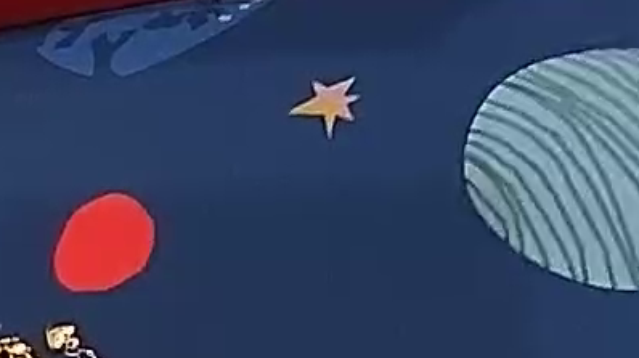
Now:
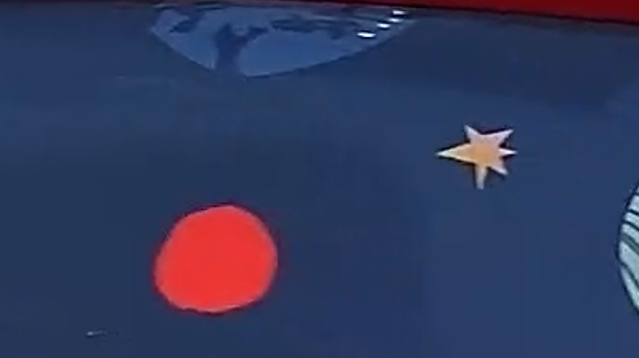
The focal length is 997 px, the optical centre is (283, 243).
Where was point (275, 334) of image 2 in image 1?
[156, 304]
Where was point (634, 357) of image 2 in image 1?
[482, 270]
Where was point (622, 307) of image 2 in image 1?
[468, 222]
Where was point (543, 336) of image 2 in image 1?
[392, 261]
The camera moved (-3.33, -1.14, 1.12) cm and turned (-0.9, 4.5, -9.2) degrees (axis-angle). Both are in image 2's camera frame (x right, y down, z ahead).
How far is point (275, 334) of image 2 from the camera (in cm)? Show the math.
Same point in image 1: (156, 304)
Lens distortion: small
Without the rotation = (156, 304) rotated by (0.9, -4.5, 9.2) degrees = (69, 261)
Shift in x = 69 − 275 = -206 px
Pixels from centre = 69 − 283 = -214 px
Depth = (focal length × move right − pixels from centre × move ahead) ÷ shift = (997 × (-3.33) − (-214) × 1.12) ÷ (-206) = (-3320.01 − (-239.68)) ÷ (-206) = -3080.33 ÷ (-206) = 15.0 cm
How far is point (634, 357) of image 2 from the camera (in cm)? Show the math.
Same point in image 1: (482, 270)
Lens distortion: too large to triangulate
Estimated depth ≈ 13.6 cm
